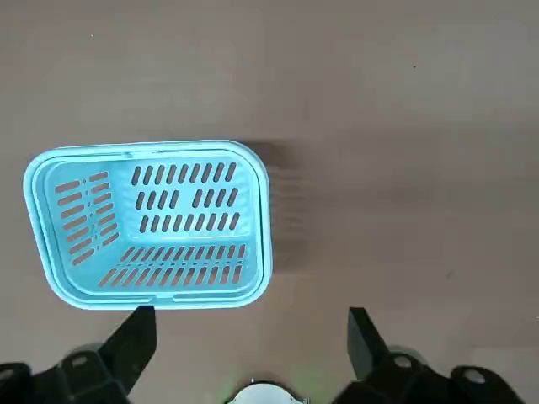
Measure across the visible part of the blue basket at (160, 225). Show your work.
True size ≈ 32.2 cm
Edges: (34, 231), (268, 221)
Apparent size = √((268 - 34)² + (231 - 221)²) = 234 px
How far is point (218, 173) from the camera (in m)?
0.60
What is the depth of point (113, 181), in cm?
59.2
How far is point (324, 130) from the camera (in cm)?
57.0
